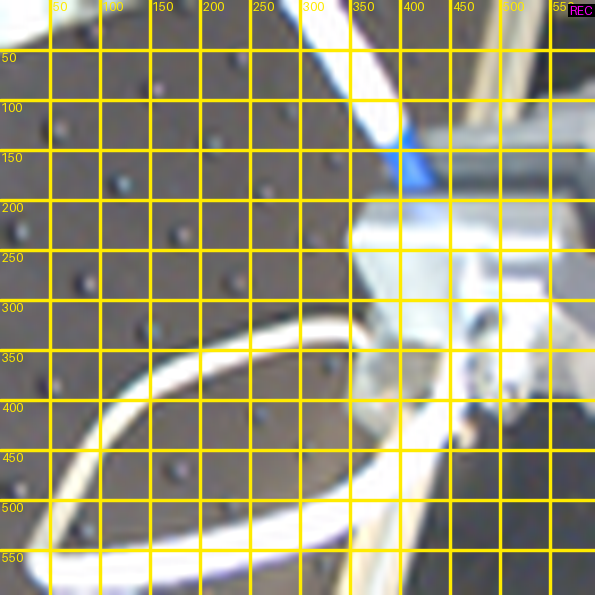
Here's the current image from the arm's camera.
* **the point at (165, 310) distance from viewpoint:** 0.266 m.
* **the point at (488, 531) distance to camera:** 0.676 m.
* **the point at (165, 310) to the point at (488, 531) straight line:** 0.470 m.
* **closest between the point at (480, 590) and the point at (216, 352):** The point at (216, 352).
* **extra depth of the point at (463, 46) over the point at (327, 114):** 0.049 m.
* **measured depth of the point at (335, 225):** 0.311 m.
